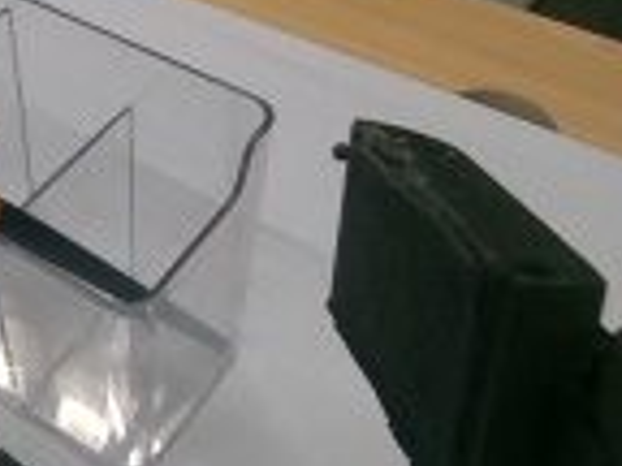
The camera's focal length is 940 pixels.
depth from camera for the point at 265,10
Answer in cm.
About 44.4 centimetres.
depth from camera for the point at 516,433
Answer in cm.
About 8.5 centimetres.
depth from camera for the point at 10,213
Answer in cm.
About 21.0 centimetres.
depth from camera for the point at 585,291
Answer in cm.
About 8.0 centimetres.
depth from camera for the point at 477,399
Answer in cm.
About 8.5 centimetres.
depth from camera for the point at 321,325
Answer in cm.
About 30.7 centimetres.
